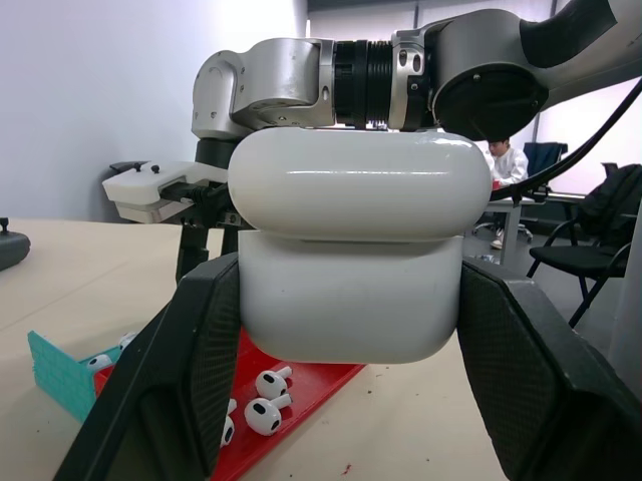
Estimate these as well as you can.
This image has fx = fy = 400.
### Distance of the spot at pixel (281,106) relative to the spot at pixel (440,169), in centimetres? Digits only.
20.2

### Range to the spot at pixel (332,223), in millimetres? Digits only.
79

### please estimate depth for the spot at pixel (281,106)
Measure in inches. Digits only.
10.2

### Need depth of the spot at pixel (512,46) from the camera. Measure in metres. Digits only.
0.244

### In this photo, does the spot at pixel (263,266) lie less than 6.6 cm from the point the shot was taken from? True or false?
false

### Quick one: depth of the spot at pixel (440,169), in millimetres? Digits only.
76

